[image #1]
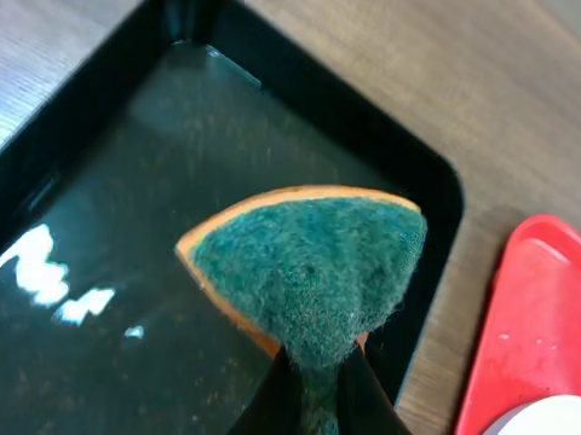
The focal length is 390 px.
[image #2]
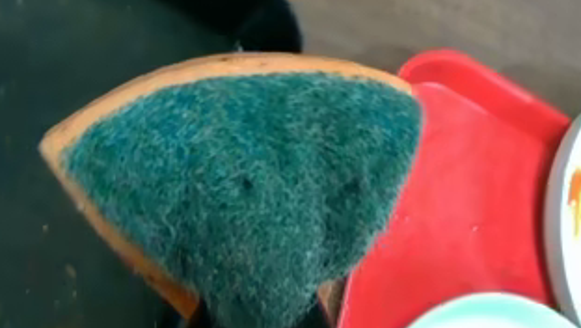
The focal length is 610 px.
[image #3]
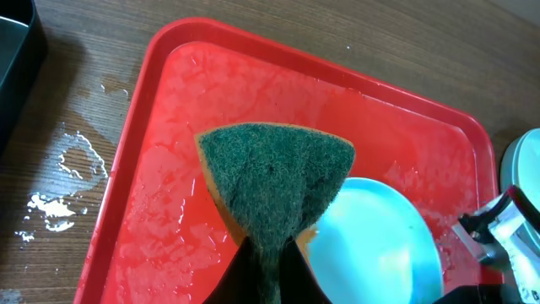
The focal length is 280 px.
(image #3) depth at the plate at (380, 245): 27.5 cm
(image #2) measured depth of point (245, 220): 8.3 cm
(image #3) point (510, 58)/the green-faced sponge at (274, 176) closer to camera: the green-faced sponge at (274, 176)
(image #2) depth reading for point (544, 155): 36.2 cm
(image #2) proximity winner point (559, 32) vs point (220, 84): point (220, 84)
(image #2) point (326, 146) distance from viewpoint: 8.8 cm
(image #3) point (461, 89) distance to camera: 36.8 cm
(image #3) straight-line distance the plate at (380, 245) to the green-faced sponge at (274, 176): 22.8 cm
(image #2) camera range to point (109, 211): 8.7 cm
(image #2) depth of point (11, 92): 21.7 cm
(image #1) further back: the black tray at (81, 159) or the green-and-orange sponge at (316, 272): the black tray
